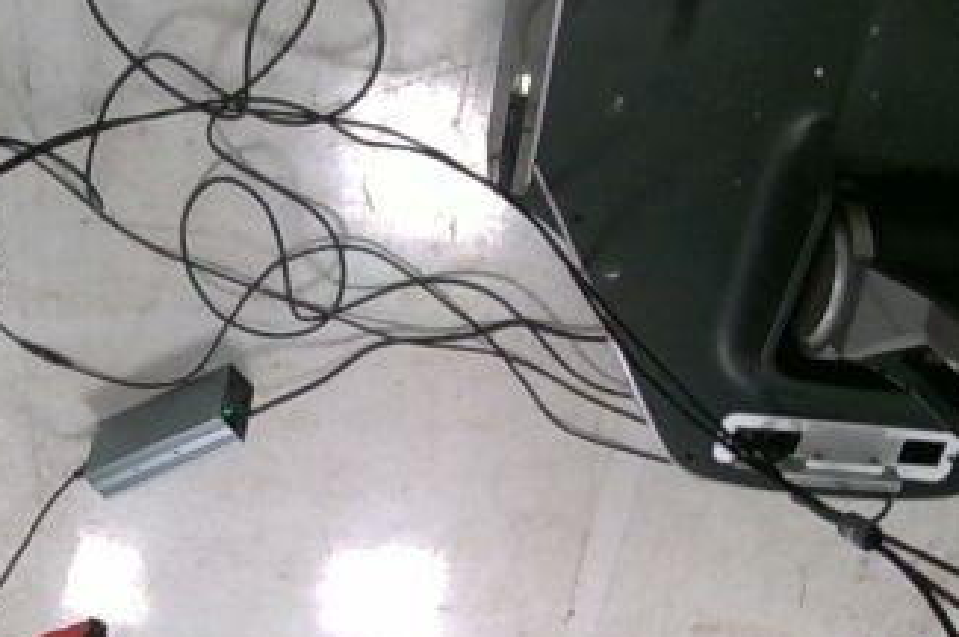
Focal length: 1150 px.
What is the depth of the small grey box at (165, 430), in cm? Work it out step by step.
True size: about 21.5 cm
Edges: (86, 463), (253, 394)
Size in the image = sqrt((253 - 86)^2 + (463 - 394)^2) = 181 px
Distance from the camera = focal length * true size / size in the image = 1150 * 21.5 / 181 = 136.6 cm
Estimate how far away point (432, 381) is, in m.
1.399
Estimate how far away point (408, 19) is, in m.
1.105
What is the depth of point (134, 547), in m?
1.611
